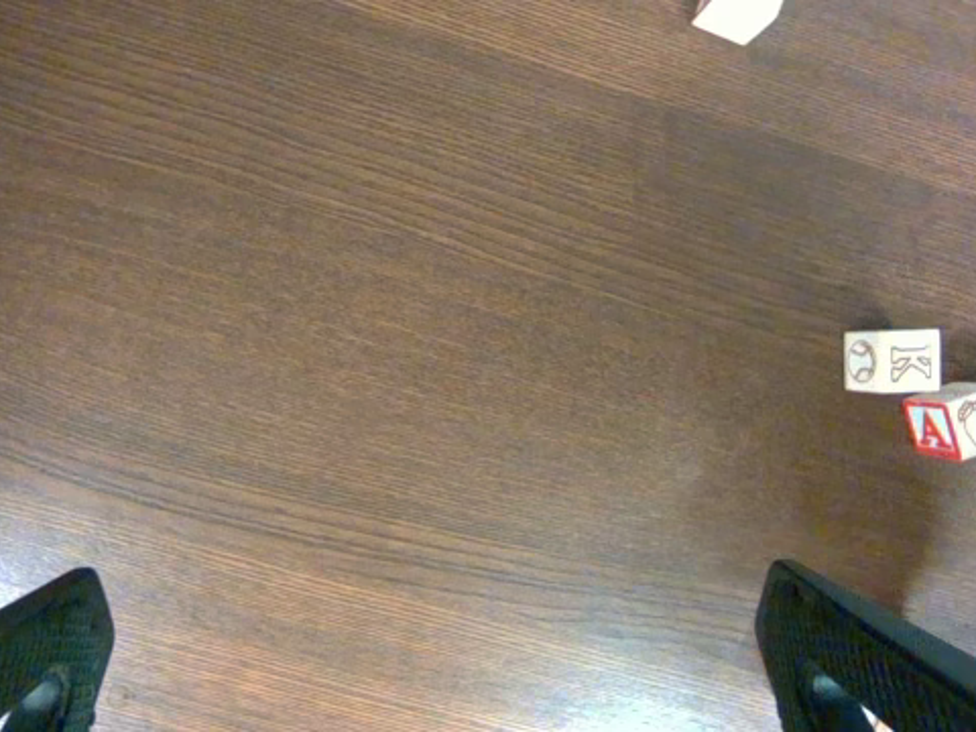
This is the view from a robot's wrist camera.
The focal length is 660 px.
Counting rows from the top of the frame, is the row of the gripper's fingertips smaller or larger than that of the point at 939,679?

Smaller.

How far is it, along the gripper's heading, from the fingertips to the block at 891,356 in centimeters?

Approx. 21.6 centimetres.

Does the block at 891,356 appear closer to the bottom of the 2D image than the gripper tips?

No.

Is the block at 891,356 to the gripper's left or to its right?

Right.

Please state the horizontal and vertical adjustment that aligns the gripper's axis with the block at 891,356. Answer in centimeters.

Right 21.9 centimetres, down 6.2 centimetres.

